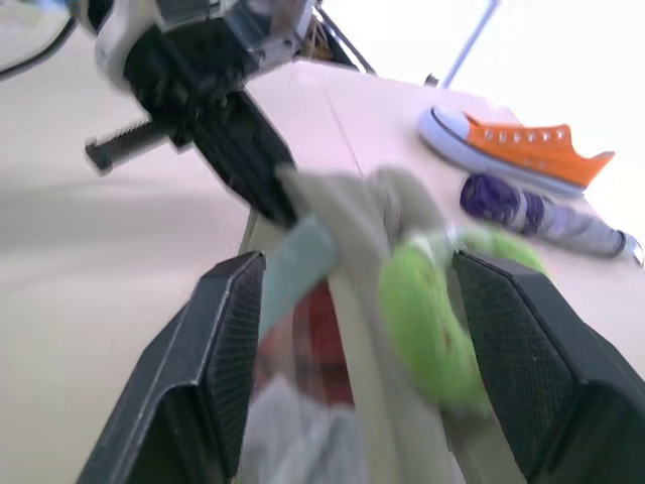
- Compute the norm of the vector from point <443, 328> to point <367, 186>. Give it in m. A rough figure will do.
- 0.09 m
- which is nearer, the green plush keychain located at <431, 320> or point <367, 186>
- the green plush keychain located at <431, 320>
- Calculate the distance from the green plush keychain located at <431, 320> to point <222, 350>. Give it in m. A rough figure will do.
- 0.06 m
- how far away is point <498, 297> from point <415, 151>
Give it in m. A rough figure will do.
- 0.48 m
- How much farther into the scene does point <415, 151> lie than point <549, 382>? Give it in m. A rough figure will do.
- 0.47 m
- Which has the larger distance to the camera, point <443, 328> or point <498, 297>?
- point <443, 328>
